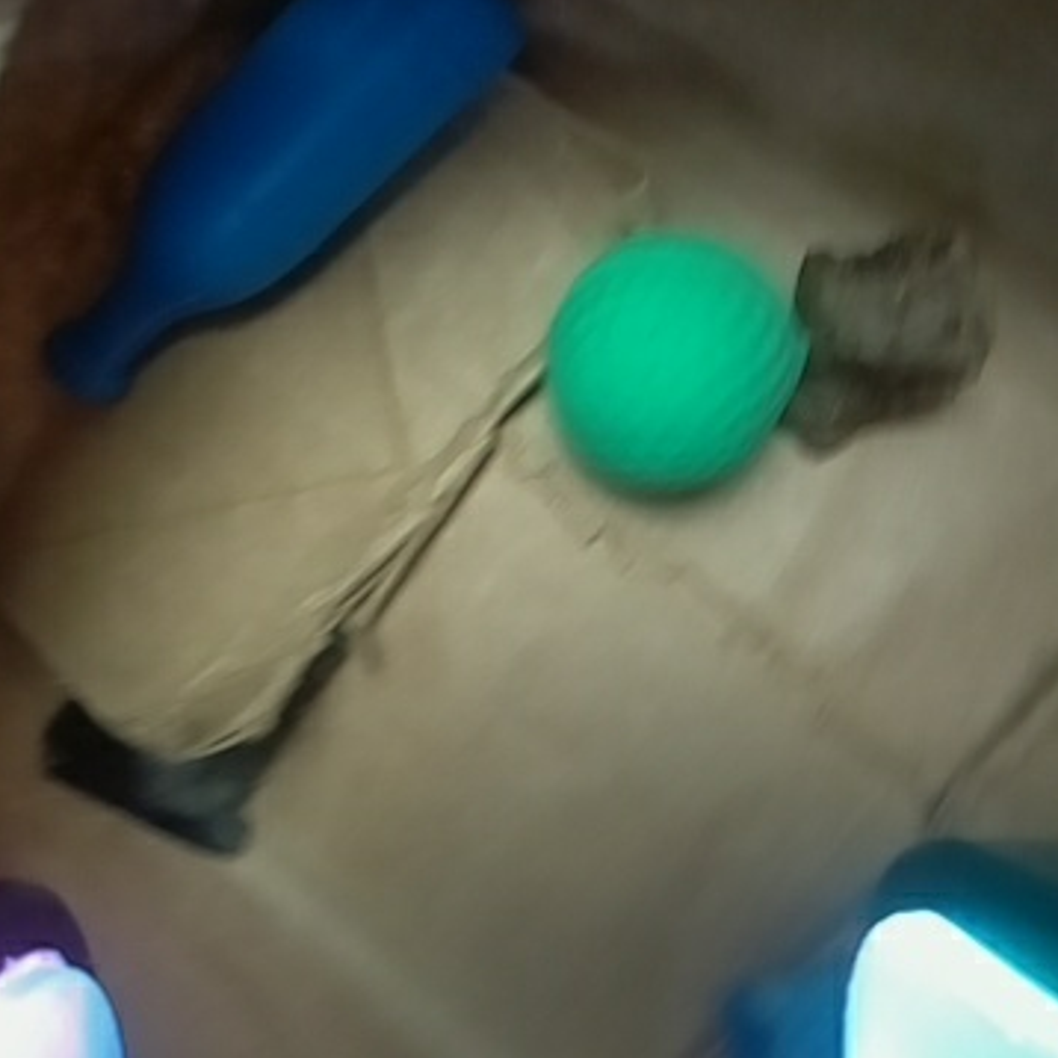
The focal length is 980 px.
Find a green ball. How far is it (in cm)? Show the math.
Pixel: (675, 364)
Opposite edges: (577, 455), (761, 271)
Size in the image = sqrt((761 - 577)^2 + (455 - 271)^2) = 260 px
Actual size: about 3.9 cm
Depth = focal length * actual size / size in the image = 980 * 3.9 / 260 = 14.7 cm
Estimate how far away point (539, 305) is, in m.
0.182
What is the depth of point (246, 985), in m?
0.188
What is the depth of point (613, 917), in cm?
18.4
